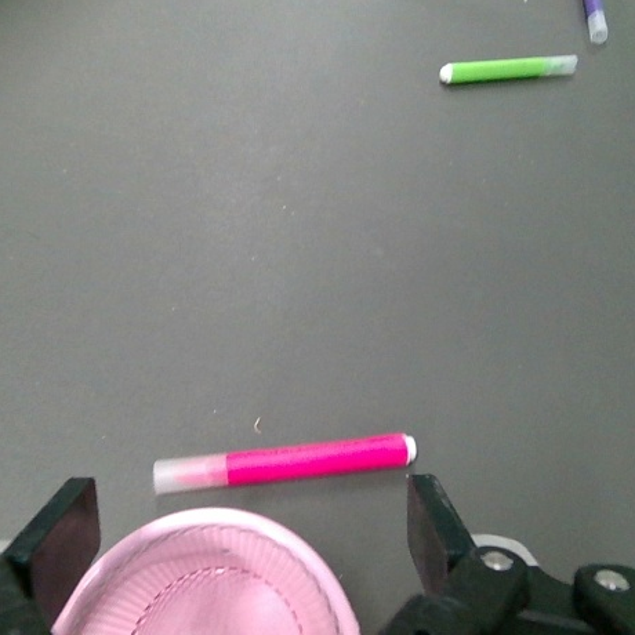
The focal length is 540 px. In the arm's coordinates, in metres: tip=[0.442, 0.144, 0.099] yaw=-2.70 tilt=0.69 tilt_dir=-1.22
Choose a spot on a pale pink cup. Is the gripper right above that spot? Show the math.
Pale pink cup: at (209, 580)
Going straight down, the gripper lands at: (254, 516)
Gap right in the image ~ -0.020 m
Gap up in the image ~ -0.008 m
Image right, in the arm's axes = (cos(yaw), sin(yaw)) = (cos(-2.70), sin(-2.70)) = (-0.904, -0.427)
Image up, in the arm's axes = (-sin(yaw), cos(yaw)) = (0.427, -0.904)
Move = gap right * image right + gap up * image up = -0.020 * (-0.904, -0.427) + (-0.008) * (0.427, -0.904) = (0.015, 0.016) m
New position = tip + move = (0.442, 0.144) + (0.015, 0.016) = (0.457, 0.160) m
Length of the move = sqrt(0.015**2 + 0.016**2) = 0.022 m
Lined up (within 0.02 m)? 0.022 >= 0.02, so no
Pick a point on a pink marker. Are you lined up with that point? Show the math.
Pink marker: at (285, 463)
Going straight down, the gripper lands at: (254, 516)
Gap right in the image ~ 0.014 m
Gap up in the image ~ 0.046 m
Image right, in the arm's axes = (cos(yaw), sin(yaw)) = (cos(-2.70), sin(-2.70)) = (-0.904, -0.427)
Image up, in the arm's axes = (-sin(yaw), cos(yaw)) = (0.427, -0.904)
Move = gap right * image right + gap up * image up = 0.014 * (-0.904, -0.427) + 0.046 * (0.427, -0.904) = (0.007, -0.048) m
New position = tip + move = (0.442, 0.144) + (0.007, -0.048) = (0.449, 0.096) m
Length of the move = sqrt(0.007**2 + (-0.048)**2) = 0.049 m
Lined up (within 0.02 m)? 0.049 >= 0.02, so no
